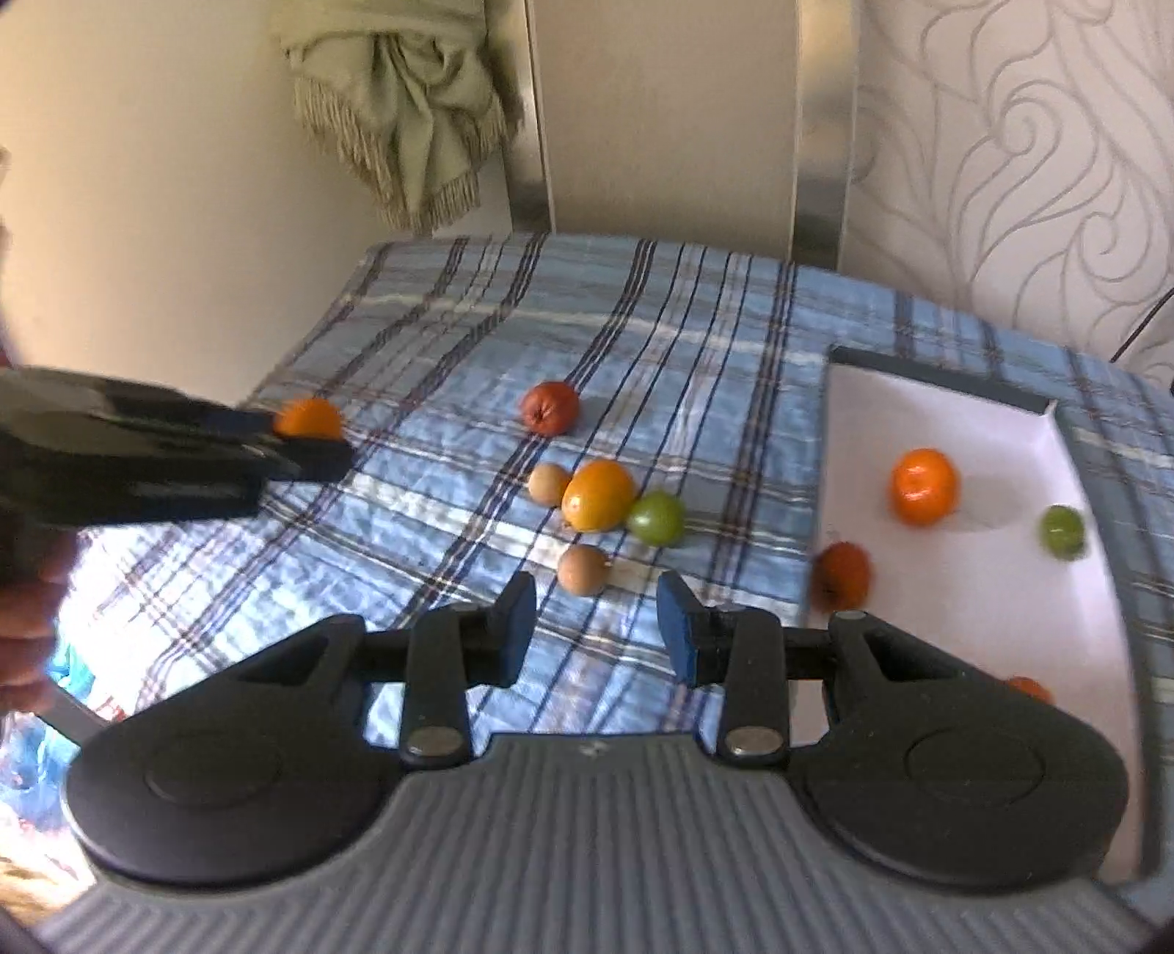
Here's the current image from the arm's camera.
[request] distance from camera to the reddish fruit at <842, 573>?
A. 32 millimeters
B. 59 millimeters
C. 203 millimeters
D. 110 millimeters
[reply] C.
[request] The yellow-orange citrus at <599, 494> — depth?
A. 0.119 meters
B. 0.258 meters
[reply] B.
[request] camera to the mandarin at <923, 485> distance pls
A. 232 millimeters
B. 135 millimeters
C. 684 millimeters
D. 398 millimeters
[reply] A.
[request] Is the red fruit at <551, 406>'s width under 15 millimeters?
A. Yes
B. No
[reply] B.
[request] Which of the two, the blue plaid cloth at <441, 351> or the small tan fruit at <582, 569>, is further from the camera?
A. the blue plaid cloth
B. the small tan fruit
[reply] A.
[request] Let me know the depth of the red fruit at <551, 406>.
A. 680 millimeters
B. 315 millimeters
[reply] B.
